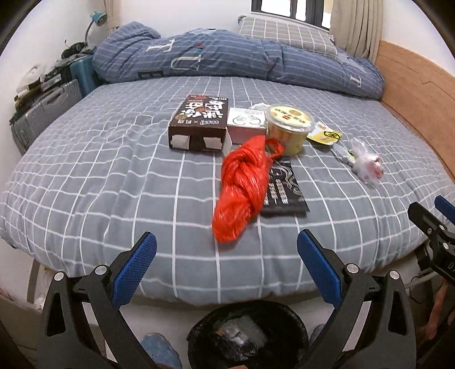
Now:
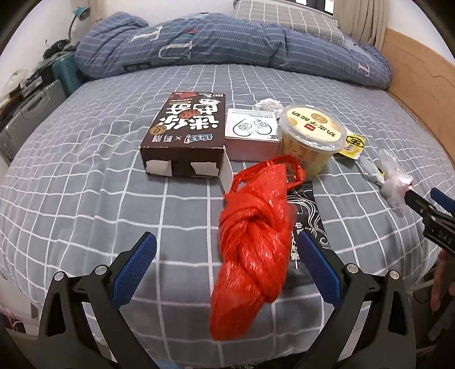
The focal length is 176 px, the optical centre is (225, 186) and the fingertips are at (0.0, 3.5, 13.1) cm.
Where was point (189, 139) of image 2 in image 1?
[203, 123]
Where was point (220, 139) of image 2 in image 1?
[224, 124]
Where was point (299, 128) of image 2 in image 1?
[278, 118]
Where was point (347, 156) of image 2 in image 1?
[322, 143]
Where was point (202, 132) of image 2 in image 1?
[212, 120]
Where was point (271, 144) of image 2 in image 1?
[259, 130]
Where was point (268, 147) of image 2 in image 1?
[257, 132]
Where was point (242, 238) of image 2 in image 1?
[236, 170]
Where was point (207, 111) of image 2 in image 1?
[215, 108]
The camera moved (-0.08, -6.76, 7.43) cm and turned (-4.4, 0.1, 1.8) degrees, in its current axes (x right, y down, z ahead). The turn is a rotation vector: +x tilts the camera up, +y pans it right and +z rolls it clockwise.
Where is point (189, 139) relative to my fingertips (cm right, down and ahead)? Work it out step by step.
Match in image 1: (203, 123)
Lens distortion: too large to triangulate
Depth ~ 17.5 cm
Right of the camera ~ -3.8 cm
Down from the camera ~ -4.9 cm
From the fingertips = (right, down, depth) - fingertips = (-3.8, -4.9, 17.5) - (0.0, 3.5, 13.1) = (-3.8, -8.4, 4.4) cm
Is that point where the fingertips would close? no
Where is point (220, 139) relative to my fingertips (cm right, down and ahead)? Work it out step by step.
Match in image 1: (224, 124)
Lens distortion: too large to triangulate
Depth ~ 18.0 cm
Right of the camera ~ -0.5 cm
Down from the camera ~ -5.0 cm
From the fingertips = (right, down, depth) - fingertips = (-0.5, -5.0, 18.0) - (0.0, 3.5, 13.1) = (-0.5, -8.5, 4.9) cm
Is that point where the fingertips would close? no
